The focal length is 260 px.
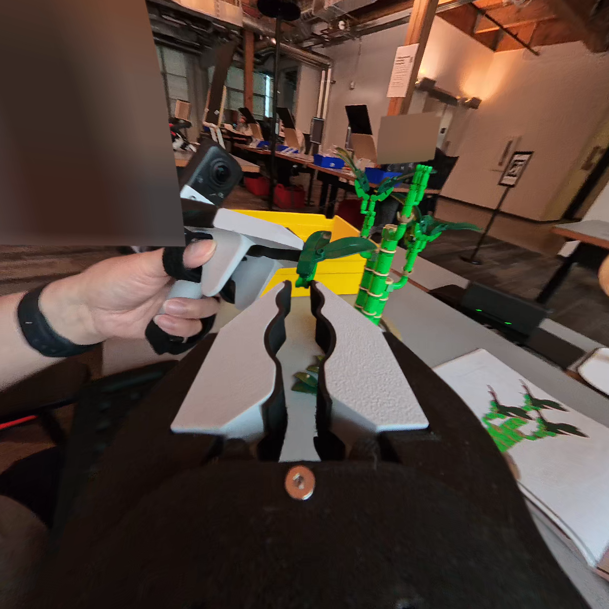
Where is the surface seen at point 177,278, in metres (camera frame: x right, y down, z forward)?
(-0.090, -0.019, 0.182)

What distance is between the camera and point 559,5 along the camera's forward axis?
11.356 feet

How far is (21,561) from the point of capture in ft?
0.53

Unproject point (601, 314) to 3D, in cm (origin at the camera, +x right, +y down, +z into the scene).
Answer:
(262.9, 8.6, 225.9)

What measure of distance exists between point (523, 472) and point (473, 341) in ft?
0.72

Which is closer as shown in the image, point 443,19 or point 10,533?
point 10,533

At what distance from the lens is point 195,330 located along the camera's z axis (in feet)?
0.71

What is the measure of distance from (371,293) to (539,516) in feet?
0.80

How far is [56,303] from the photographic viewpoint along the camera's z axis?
0.20m

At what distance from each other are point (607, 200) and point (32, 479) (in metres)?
4.99

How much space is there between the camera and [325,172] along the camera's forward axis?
275.7 centimetres

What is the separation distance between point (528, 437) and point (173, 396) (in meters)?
0.38

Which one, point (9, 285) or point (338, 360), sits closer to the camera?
point (338, 360)

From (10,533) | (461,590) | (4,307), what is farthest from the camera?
(4,307)

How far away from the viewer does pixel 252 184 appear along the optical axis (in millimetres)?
4339

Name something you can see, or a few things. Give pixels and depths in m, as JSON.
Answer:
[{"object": "bamboo model", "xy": [379, 264], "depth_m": 0.274}, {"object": "yellow bin", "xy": [343, 227], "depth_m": 0.585}, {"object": "leaf sprig", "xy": [333, 248], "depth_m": 0.154}]

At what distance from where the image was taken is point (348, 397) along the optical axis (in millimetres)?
71

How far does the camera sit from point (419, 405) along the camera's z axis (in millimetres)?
69
